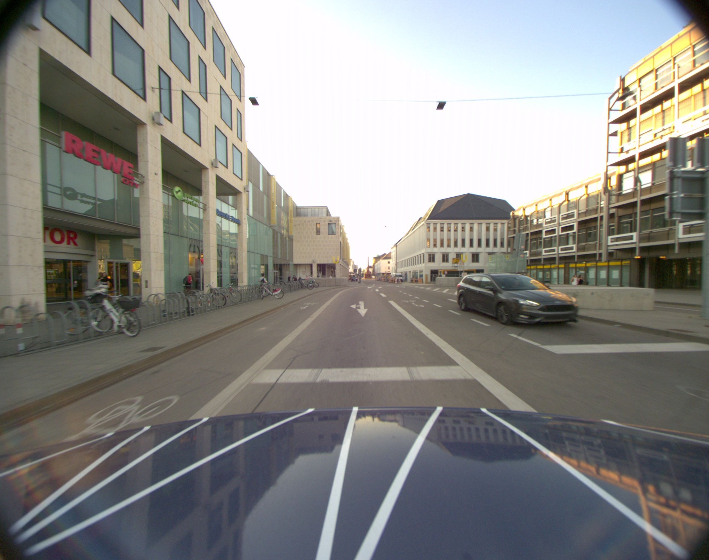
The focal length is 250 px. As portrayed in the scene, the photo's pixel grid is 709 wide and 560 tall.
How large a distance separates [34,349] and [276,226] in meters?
35.1

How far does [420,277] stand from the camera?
178 ft

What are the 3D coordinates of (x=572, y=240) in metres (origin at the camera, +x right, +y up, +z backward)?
(27.80, 5.46, -31.99)

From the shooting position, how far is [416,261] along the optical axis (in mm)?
62303

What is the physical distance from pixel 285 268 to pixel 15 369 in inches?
2075

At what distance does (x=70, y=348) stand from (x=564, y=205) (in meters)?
45.2

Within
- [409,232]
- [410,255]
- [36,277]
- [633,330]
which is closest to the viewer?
[633,330]

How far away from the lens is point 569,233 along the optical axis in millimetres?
32224

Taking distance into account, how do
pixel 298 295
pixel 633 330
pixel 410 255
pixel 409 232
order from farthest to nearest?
pixel 409 232 > pixel 410 255 > pixel 298 295 > pixel 633 330

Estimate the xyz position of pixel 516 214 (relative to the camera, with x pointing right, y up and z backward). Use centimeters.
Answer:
(2685, 1141, -4175)

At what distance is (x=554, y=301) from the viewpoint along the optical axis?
6.27 m

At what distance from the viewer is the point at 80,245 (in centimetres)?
1420

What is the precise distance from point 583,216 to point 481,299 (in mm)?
33317

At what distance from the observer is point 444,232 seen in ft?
172

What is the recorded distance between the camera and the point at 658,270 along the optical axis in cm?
2451

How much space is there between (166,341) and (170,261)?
15.2 meters

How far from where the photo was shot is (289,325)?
336 inches

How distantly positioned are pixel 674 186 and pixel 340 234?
1871 inches

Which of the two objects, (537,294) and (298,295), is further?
(298,295)

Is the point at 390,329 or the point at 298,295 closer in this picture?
the point at 390,329

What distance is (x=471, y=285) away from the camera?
8.99 metres

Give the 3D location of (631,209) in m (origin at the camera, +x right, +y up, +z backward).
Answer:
(25.46, 6.75, -22.98)
